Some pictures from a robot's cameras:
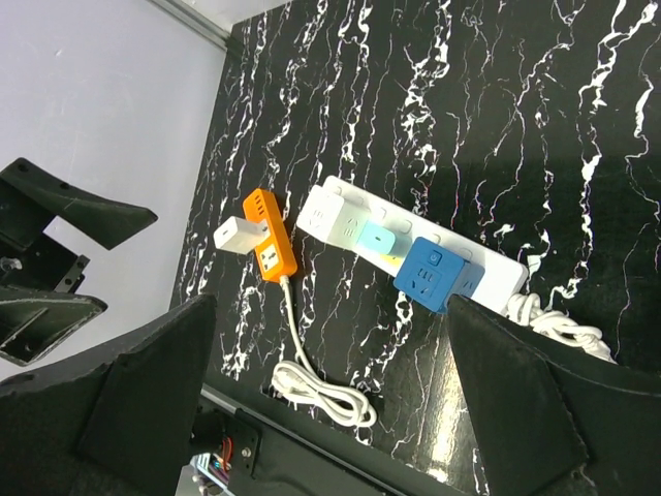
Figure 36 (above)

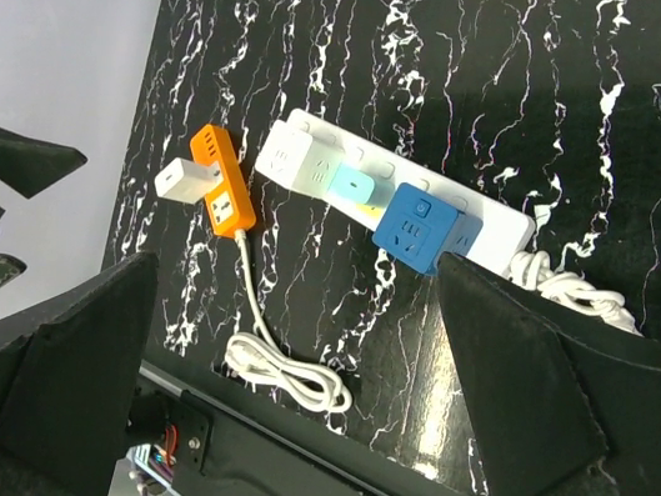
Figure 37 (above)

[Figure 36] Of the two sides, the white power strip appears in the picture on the right.
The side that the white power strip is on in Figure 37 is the right.
